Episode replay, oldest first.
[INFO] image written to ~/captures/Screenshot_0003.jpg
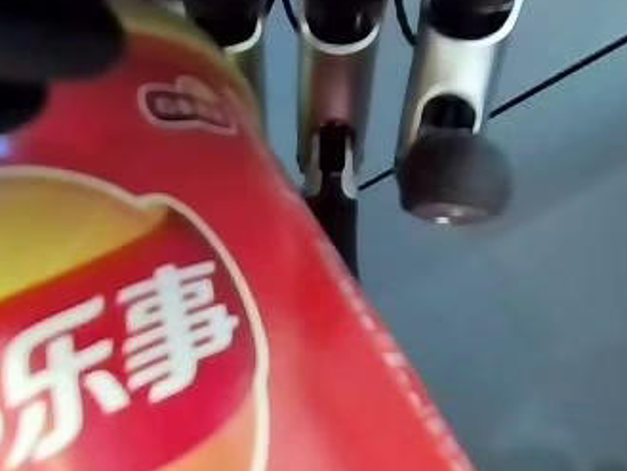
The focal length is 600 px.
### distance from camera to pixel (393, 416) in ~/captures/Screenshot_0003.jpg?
Depth: 6.2 cm.

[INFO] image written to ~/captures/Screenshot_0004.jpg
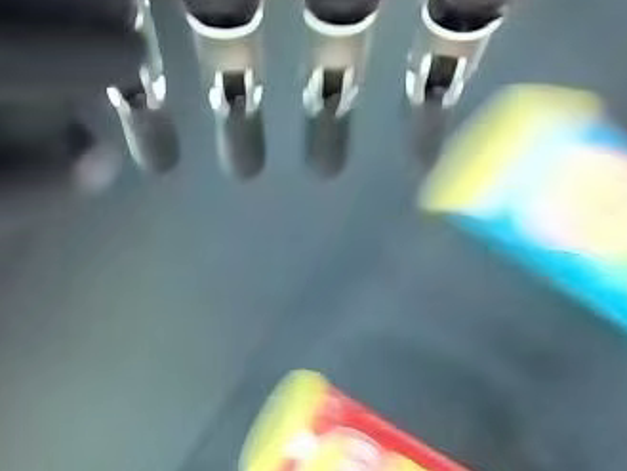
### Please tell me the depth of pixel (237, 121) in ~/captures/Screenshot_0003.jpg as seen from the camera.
I'd estimate 7.9 cm.

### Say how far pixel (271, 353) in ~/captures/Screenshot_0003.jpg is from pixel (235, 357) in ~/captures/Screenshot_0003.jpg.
About 0.4 cm apart.

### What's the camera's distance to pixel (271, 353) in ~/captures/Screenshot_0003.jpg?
The depth is 6.0 cm.

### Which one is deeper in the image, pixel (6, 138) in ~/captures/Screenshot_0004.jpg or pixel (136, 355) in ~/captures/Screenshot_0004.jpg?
The farther one is pixel (136, 355) in ~/captures/Screenshot_0004.jpg.

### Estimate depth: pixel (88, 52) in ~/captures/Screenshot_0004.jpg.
Depth: 6.6 cm.

